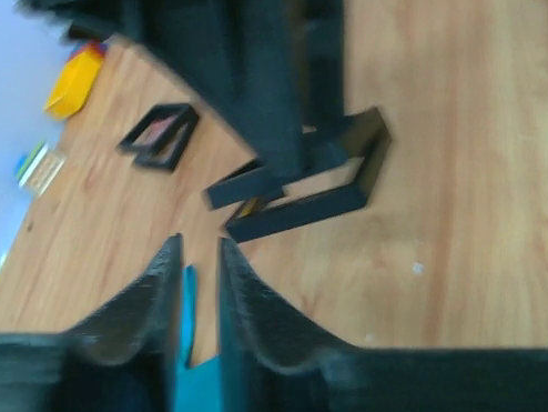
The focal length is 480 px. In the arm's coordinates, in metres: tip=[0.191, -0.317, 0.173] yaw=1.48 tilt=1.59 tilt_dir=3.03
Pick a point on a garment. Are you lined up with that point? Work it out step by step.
Garment: at (198, 408)
Spot straight below the gripper: (418, 378)
Error right in the image: about -0.143 m
Error up in the image: about 0.013 m, after correcting for the viewing angle (in raw pixels, the point is below the landing spot)
Image right, in the arm's axes = (cos(yaw), sin(yaw)) = (cos(1.48), sin(1.48)) = (0.091, 0.996)
Image up, in the arm's axes = (-sin(yaw), cos(yaw)) = (-0.996, 0.091)
Move = error right * image right + error up * image up = -0.143 * (0.091, 0.996) + 0.013 * (-0.996, 0.091) = (-0.026, -0.141) m
New position = tip + move = (0.191, -0.317) + (-0.026, -0.141) = (0.165, -0.458) m
Length of the move = sqrt((-0.026)^2 + (-0.141)^2) = 0.143 m
Lined up (within 0.02 m)? 0.143 >= 0.02, so no
